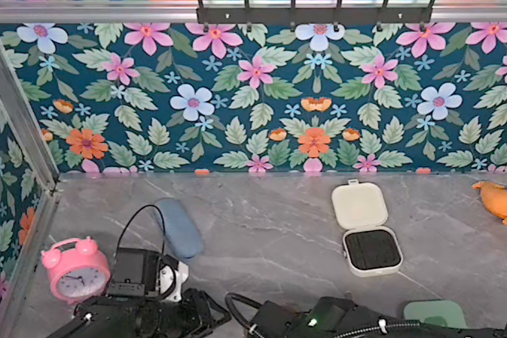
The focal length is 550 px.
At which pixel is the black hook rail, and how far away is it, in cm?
(337, 15), 93.6 cm
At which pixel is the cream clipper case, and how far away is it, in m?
(371, 248), 1.098 m
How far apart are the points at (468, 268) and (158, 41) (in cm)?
73.1
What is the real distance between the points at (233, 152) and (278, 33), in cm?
30.1
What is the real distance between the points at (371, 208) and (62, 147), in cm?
68.3
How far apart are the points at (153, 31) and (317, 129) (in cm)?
38.1
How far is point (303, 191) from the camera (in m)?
1.21
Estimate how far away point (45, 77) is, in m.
1.07
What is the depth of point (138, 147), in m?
1.20
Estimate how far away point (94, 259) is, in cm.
98.0
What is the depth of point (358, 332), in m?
0.59
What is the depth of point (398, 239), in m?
1.12
